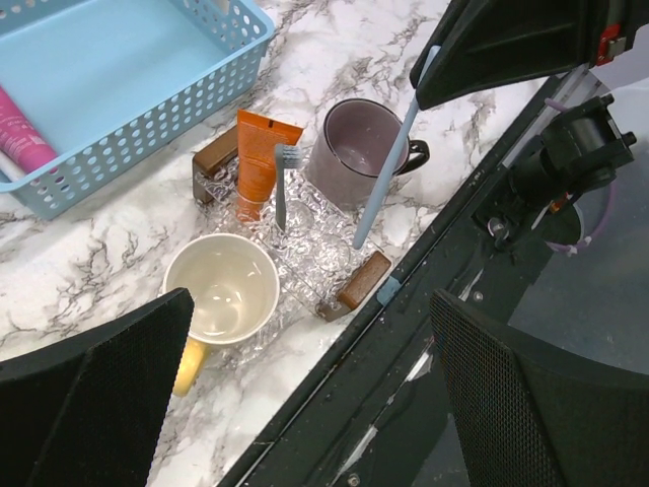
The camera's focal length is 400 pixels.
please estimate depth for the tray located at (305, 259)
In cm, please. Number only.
41.8
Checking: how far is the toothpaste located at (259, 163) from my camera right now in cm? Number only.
30.9
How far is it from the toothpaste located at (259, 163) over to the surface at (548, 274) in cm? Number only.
40.2
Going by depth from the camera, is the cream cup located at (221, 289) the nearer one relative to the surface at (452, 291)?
Yes
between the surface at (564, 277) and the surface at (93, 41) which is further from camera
surface at (564, 277)
